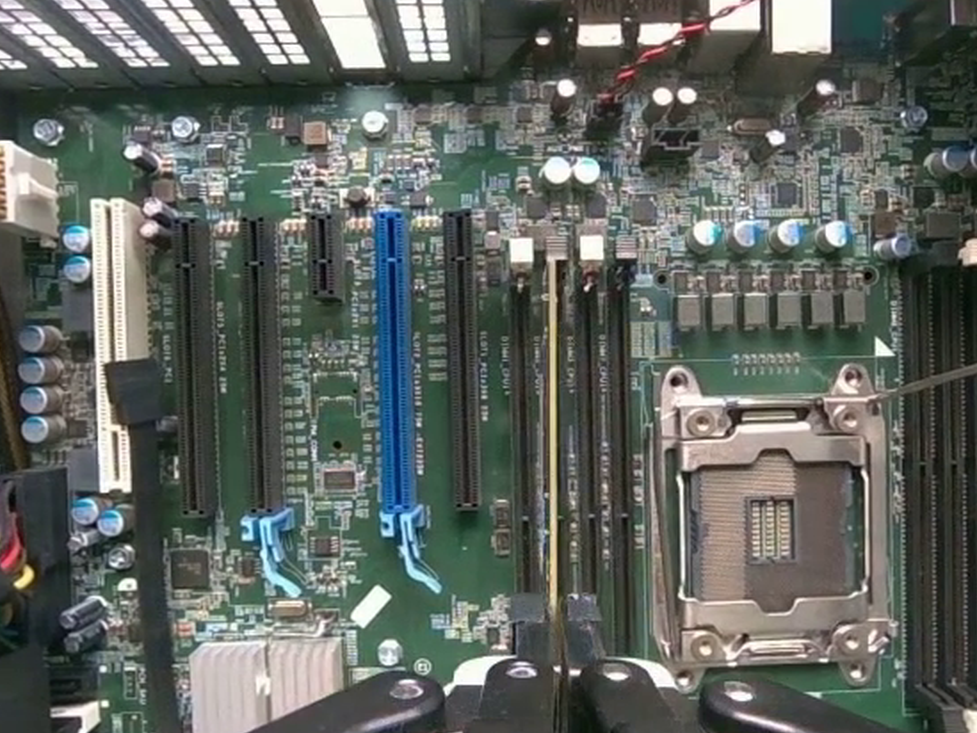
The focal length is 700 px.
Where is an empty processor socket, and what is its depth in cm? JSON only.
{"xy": [773, 525], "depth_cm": 22.1}
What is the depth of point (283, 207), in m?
0.218
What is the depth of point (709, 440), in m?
0.217
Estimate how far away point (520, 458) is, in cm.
21.9
